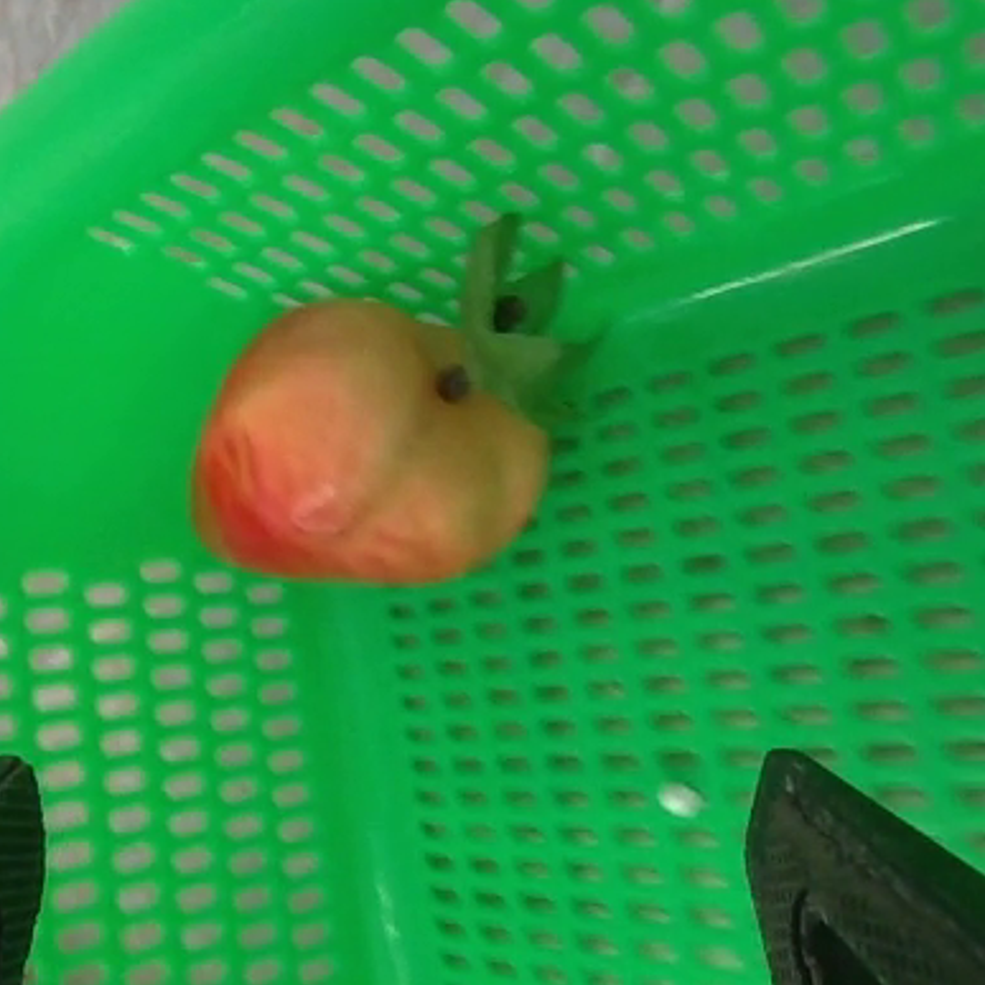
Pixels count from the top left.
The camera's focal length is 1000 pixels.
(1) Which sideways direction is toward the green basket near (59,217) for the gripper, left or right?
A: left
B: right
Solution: A
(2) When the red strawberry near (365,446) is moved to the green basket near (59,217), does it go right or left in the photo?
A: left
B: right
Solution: A
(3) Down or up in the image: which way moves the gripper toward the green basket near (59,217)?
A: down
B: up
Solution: B
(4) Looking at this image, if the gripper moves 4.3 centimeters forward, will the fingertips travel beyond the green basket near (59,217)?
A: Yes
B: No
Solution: B
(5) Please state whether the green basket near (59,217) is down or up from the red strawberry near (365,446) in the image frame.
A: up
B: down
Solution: A
